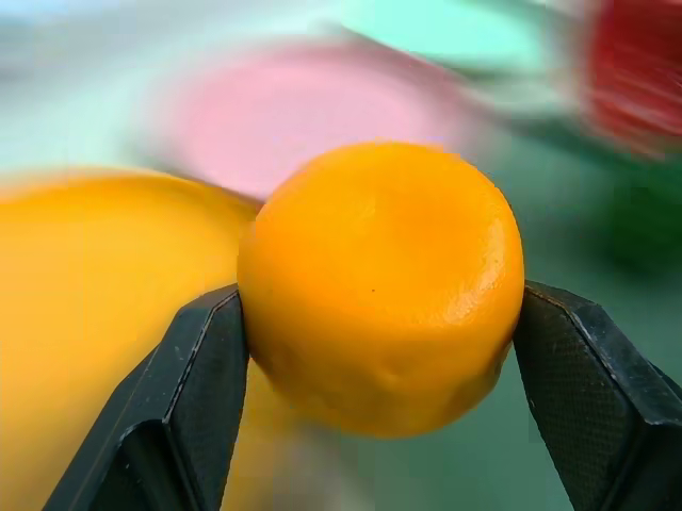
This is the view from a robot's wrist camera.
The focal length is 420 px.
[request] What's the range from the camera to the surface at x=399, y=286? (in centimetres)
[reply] The camera is 7.7 cm from the surface at x=399, y=286.
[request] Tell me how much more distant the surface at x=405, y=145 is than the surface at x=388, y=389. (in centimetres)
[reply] That's about 2.2 cm.
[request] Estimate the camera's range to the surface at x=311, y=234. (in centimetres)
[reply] I'd say 8.2 cm.
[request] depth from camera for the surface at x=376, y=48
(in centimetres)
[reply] It's roughly 30.3 cm from the lens.
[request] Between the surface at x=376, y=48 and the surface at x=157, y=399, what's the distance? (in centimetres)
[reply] About 30.2 cm apart.
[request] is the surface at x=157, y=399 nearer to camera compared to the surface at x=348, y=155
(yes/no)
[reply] Yes
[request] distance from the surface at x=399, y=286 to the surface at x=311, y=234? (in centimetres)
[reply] Around 2.0 cm, point to point.
